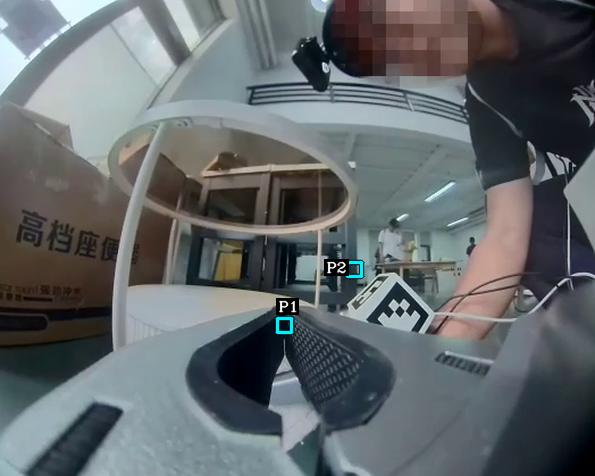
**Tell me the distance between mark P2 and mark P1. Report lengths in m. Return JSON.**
{"value_m": 0.671}

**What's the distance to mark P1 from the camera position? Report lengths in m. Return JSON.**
{"value_m": 0.106}

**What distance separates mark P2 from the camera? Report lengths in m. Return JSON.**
{"value_m": 0.723}

